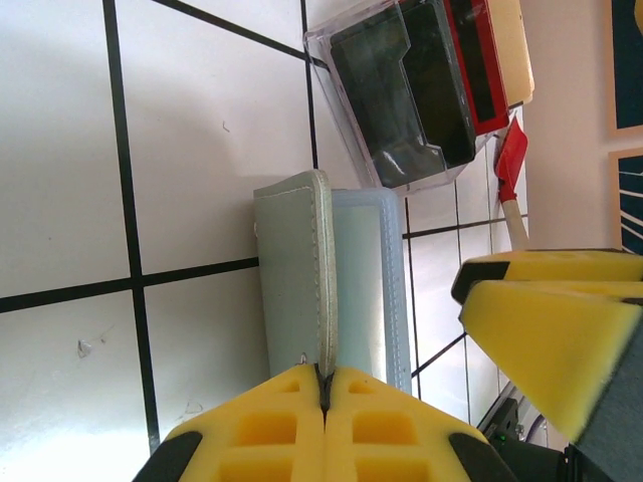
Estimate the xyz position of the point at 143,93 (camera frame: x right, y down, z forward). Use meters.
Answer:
(-0.061, -0.052, 0.136)

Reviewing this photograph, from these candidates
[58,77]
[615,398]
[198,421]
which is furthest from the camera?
[58,77]

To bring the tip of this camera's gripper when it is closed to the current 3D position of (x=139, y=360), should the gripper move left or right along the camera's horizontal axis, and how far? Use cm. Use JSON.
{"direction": "left", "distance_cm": 6.2}

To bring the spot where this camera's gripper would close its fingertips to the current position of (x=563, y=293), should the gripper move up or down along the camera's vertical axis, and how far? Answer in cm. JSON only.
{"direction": "up", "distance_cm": 2.2}

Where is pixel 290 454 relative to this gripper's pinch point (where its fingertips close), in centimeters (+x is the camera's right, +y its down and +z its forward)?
(-0.6, -0.3, -3.6)

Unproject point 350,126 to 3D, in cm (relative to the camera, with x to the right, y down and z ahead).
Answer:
(1.7, -6.6, 22.5)

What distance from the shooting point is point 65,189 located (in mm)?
117

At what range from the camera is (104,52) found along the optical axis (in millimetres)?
126

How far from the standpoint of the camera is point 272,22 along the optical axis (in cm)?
18.5

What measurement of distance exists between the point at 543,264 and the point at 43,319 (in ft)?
0.520

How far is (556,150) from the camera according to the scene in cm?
60.6

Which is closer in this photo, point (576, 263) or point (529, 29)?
point (576, 263)

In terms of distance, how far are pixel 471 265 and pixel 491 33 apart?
0.158 m

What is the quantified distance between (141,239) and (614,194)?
65.8 centimetres

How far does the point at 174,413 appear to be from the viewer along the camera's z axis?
142 millimetres

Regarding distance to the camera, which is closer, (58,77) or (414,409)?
(414,409)

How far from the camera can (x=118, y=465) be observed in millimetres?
126

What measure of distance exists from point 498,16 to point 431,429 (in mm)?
250

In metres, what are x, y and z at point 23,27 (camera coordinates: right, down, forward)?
(-0.082, -0.060, 0.110)

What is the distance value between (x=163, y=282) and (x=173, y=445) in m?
0.088

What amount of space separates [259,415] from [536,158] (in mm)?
674

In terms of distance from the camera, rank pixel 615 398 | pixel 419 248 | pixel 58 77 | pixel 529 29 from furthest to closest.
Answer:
1. pixel 529 29
2. pixel 419 248
3. pixel 58 77
4. pixel 615 398

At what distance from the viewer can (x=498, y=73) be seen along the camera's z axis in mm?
236

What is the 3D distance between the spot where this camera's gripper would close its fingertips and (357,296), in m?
0.025

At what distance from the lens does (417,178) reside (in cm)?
23.4

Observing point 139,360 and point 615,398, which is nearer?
point 615,398

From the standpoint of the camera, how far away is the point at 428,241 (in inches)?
12.32
